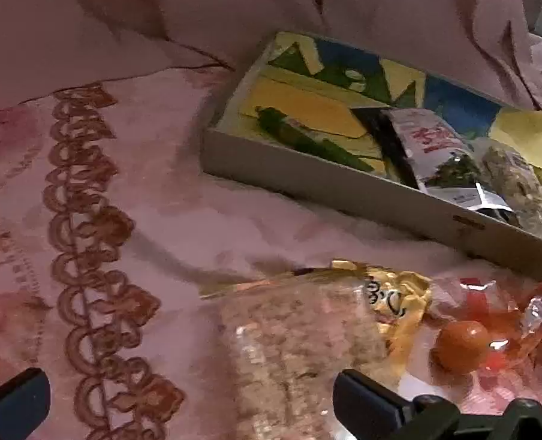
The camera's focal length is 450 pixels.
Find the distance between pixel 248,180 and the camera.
Around 29.8 centimetres.
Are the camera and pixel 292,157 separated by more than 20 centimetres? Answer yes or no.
Yes.
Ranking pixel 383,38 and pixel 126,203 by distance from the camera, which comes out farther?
Pixel 383,38 lies farther out.
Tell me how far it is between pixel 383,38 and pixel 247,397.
approx 52.1 centimetres
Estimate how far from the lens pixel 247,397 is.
17.8 centimetres from the camera.
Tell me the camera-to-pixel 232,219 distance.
27.3 centimetres or so.
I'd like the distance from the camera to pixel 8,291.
Depth: 19.7 centimetres.
